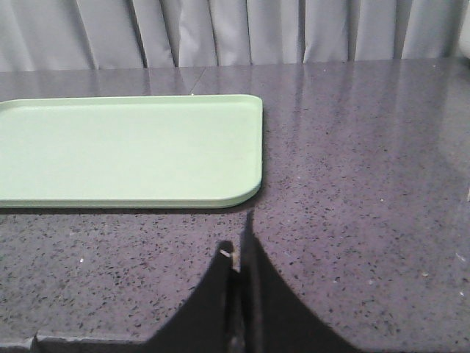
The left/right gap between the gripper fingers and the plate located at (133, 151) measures eleven centimetres to the left.
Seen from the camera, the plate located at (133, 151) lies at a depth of thirty-eight centimetres.
